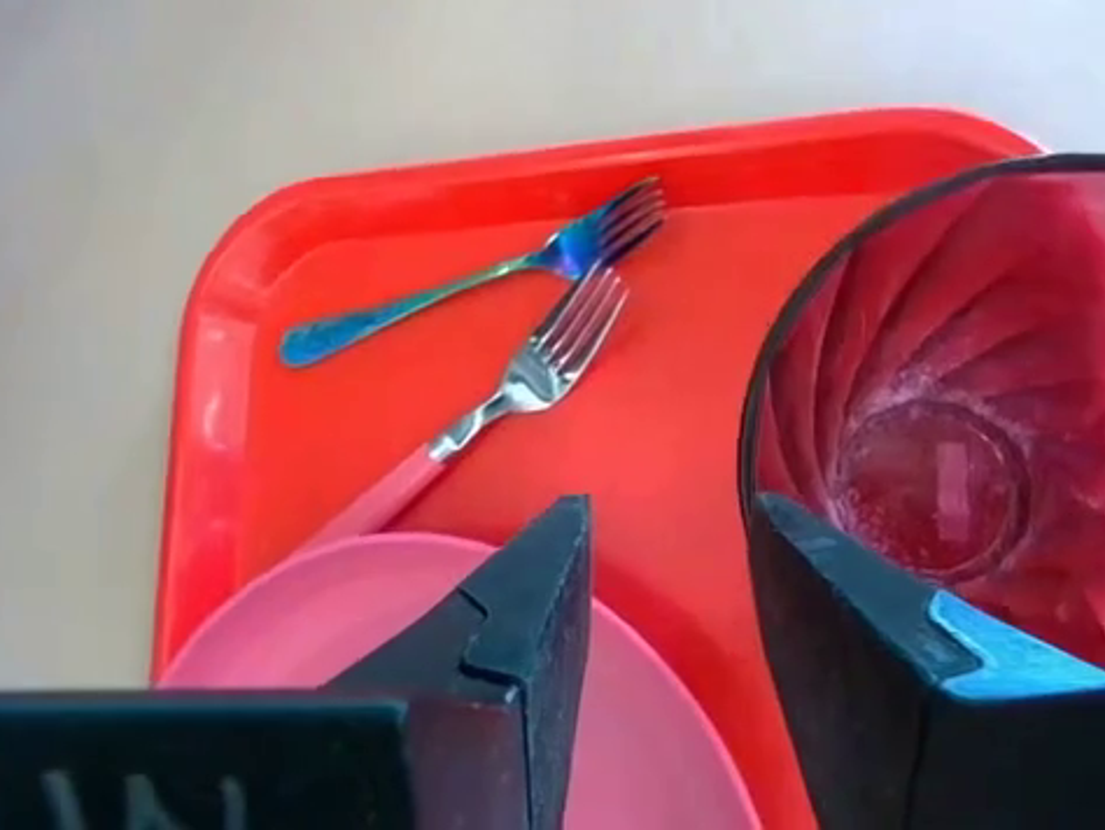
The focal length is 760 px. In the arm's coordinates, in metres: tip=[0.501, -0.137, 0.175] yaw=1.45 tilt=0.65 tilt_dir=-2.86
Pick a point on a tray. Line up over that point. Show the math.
Tray: at (290, 434)
Where the gripper would land: (781, 570)
Error right in the picture ≈ -0.207 m
Error up in the picture ≈ 0.057 m
Picture right, in the arm's axes = (cos(yaw), sin(yaw)) = (cos(1.45), sin(1.45)) = (0.121, 0.993)
Picture up, in the arm's axes = (-sin(yaw), cos(yaw)) = (-0.993, 0.121)
Move = error right × picture right + error up × picture up = -0.207 × (0.121, 0.993) + 0.057 × (-0.993, 0.121) = (-0.082, -0.199) m
Goal = tip + move = (0.501, -0.137) + (-0.082, -0.199) = (0.419, -0.336) m
Distance to move = √((-0.082)² + (-0.199)²) = 0.215 m
Lined up before the move (within 0.02 m)? 0.215 ≥ 0.02, so no
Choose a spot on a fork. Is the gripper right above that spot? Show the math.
Fork: at (607, 234)
Where the gripper would land: (781, 570)
Error right in the picture ≈ -0.059 m
Error up in the picture ≈ 0.126 m
Picture right, in the arm's axes = (cos(yaw), sin(yaw)) = (cos(1.45), sin(1.45)) = (0.121, 0.993)
Picture up, in the arm's axes = (-sin(yaw), cos(yaw)) = (-0.993, 0.121)
Move = error right × picture right + error up × picture up = -0.059 × (0.121, 0.993) + 0.126 × (-0.993, 0.121) = (-0.132, -0.043) m
Goal = tip + move = (0.501, -0.137) + (-0.132, -0.043) = (0.369, -0.180) m
Distance to move = √((-0.132)² + (-0.043)²) = 0.139 m
Lined up (within 0.02 m)? 0.139 ≥ 0.02, so no
